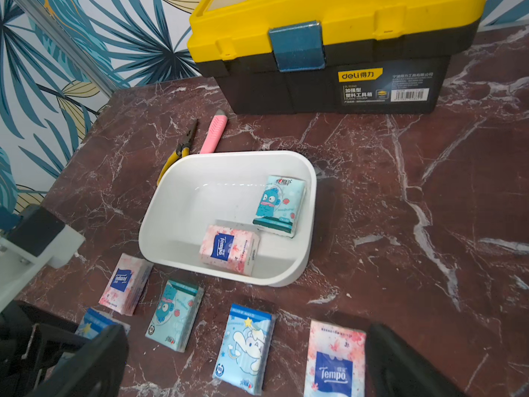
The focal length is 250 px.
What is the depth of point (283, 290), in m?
0.32
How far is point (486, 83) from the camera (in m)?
0.35
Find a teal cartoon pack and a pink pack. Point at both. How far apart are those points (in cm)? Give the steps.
Teal cartoon pack: pixel (278, 204), depth ~ 34.0 cm
Pink pack: pixel (229, 249), depth ~ 33.8 cm
Gap across the image ~ 8.5 cm
Depth gap = 34.0 - 33.8 = 0.2 cm
Total distance = sqrt(gap across the image**2 + depth gap**2) = sqrt(8.5**2 + 0.2**2) = 8.5 cm
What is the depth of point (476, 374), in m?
0.22
